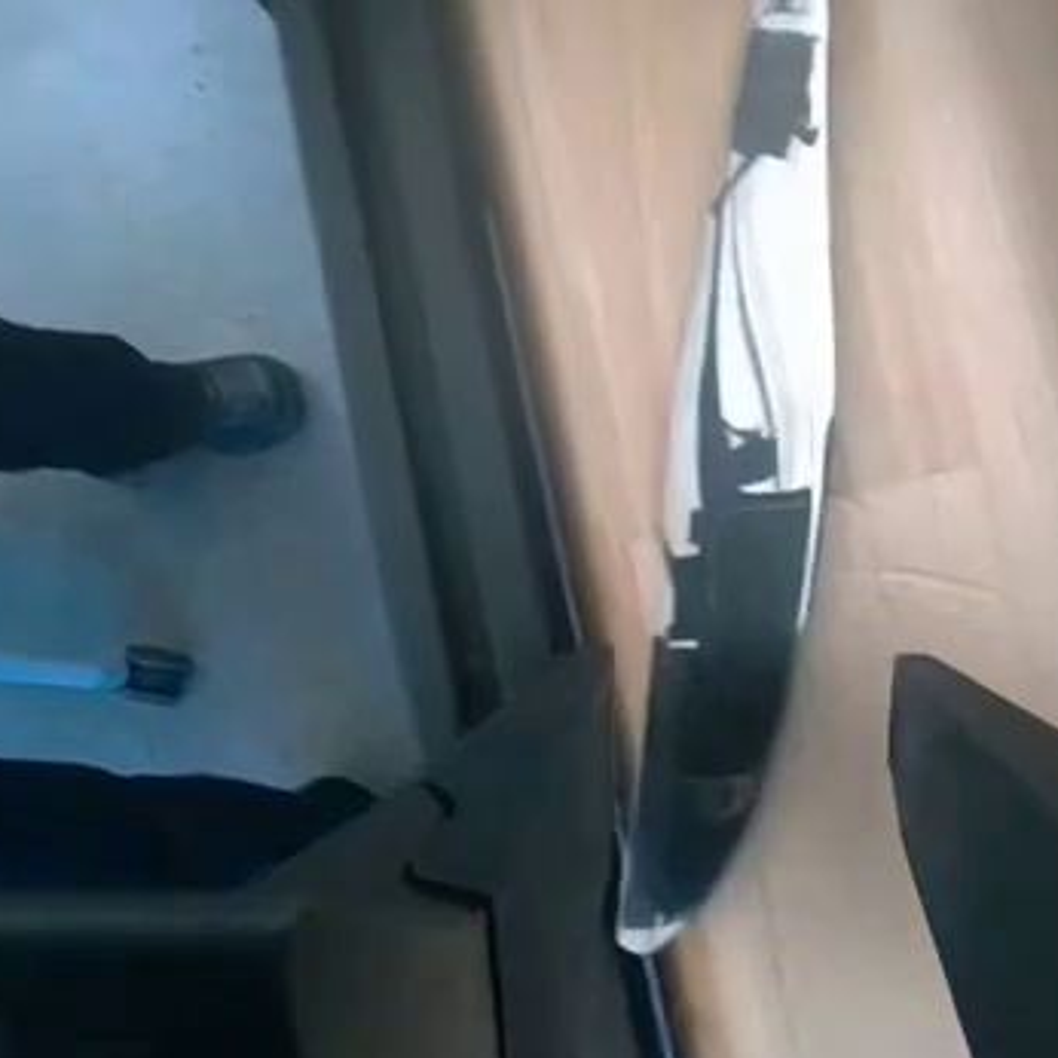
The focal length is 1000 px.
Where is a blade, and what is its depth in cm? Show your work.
Position in the image: (756, 377)
Opposite edges: (670, 470), (825, 487)
Apparent size = √((825 − 670)² + (487 − 470)²) = 156 px
Real size ≈ 1.9 cm
Distance = focal length × real size ÷ apparent size = 1000 × 1.9 ÷ 156 = 12.2 cm
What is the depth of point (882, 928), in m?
0.120
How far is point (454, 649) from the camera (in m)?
0.128
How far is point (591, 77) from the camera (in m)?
0.134
